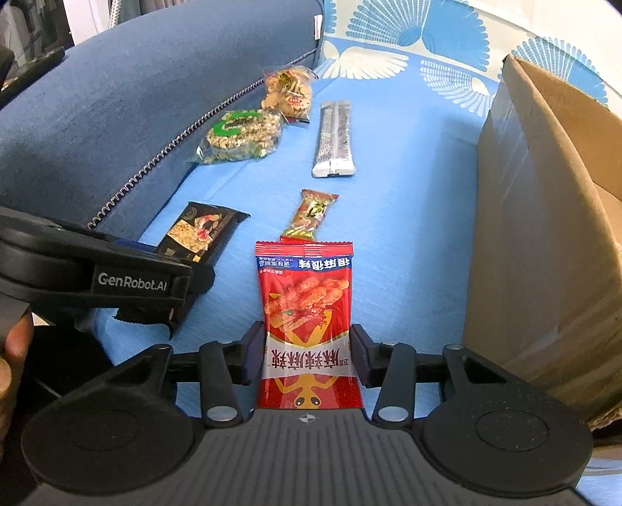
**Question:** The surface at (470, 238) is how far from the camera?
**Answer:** 20.7 centimeters

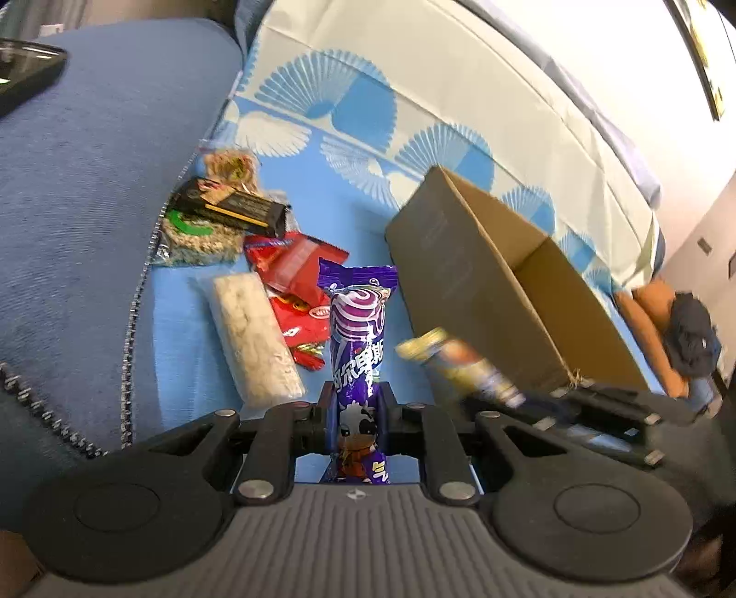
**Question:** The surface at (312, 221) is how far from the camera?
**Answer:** 42.1 centimeters

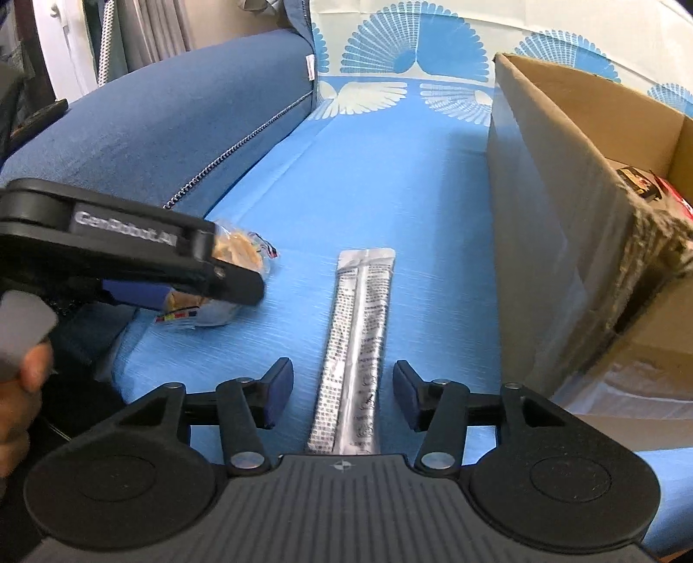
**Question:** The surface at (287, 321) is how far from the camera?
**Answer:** 19.8 centimeters

